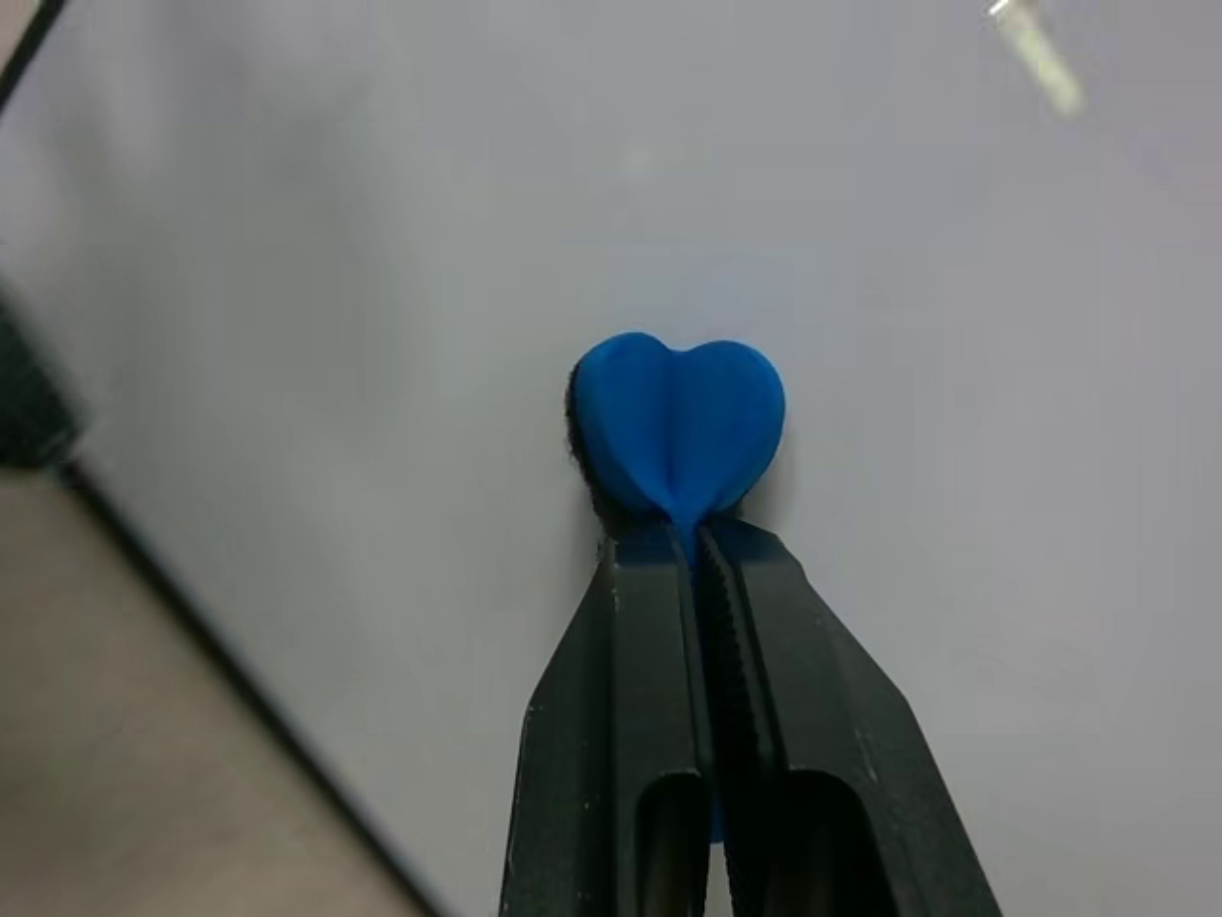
The small bright blue bone-shaped eraser at (680, 423) appears at a camera distance of 9.9 centimetres.
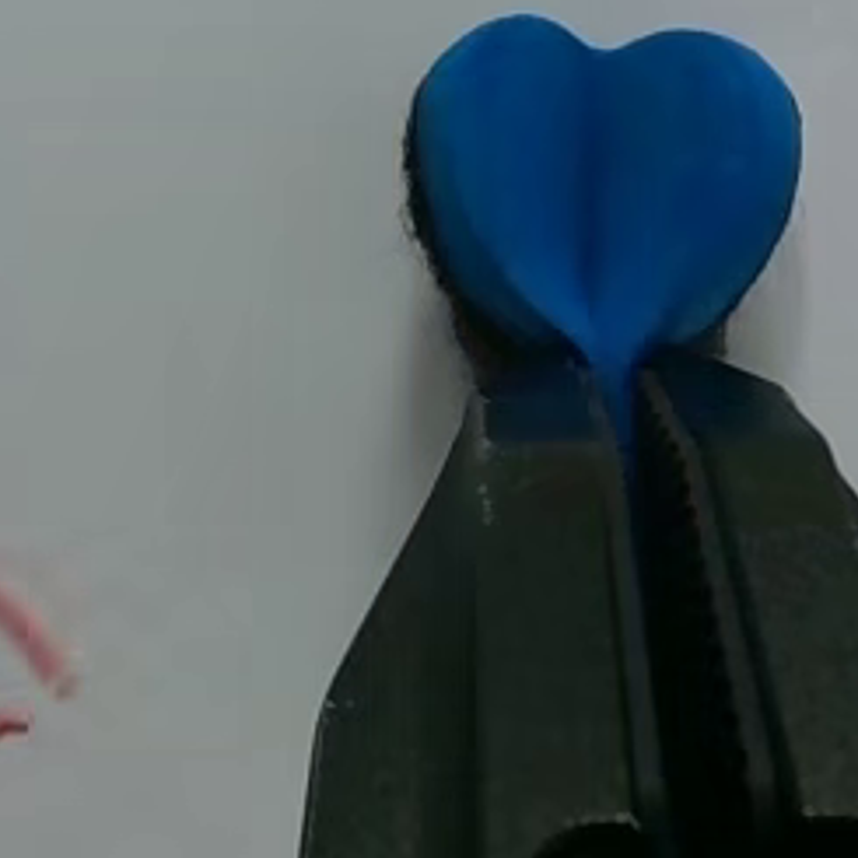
The eraser at (604, 194) appears at a camera distance of 9.9 centimetres.
